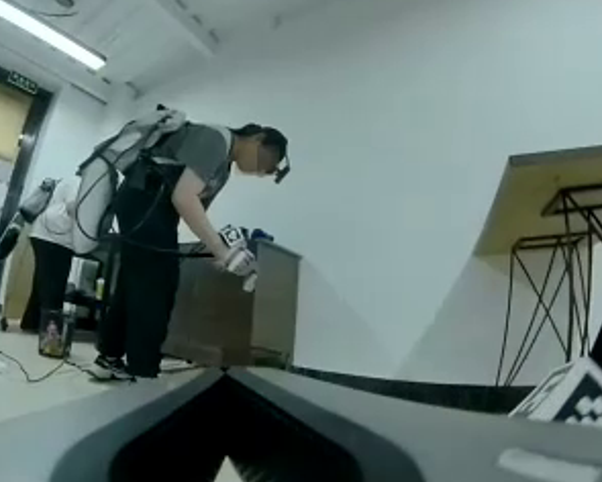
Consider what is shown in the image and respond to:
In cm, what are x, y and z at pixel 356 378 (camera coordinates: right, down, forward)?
(29.2, 67.9, 151.8)

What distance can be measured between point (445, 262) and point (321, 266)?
2.073 feet

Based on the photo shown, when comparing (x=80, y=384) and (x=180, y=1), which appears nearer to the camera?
(x=80, y=384)

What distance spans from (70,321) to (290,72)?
2236mm

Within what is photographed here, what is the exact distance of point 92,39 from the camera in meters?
2.23

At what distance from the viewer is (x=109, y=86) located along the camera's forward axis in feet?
9.46

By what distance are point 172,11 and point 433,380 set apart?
3.08m

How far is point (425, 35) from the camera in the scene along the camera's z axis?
5.726 feet

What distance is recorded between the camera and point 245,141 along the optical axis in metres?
1.27

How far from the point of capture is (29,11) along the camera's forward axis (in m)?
1.39

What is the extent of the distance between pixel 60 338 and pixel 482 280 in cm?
214.1

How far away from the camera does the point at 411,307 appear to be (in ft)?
4.96

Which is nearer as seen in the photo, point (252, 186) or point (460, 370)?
point (460, 370)

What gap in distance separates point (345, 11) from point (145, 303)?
2.40m

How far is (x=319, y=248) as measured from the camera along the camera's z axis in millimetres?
1766

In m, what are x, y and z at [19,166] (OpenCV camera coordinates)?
(-2.796, -0.750, 2.213)

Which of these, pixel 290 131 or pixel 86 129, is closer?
pixel 290 131

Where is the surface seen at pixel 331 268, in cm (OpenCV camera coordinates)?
(16.8, 14.9, 171.7)

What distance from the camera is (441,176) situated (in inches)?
62.13

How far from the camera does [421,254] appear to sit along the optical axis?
155.0 centimetres

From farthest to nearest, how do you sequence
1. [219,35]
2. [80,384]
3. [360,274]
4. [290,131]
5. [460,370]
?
[219,35], [290,131], [360,274], [460,370], [80,384]

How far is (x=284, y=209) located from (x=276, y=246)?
438mm

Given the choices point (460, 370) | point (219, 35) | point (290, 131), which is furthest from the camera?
point (219, 35)
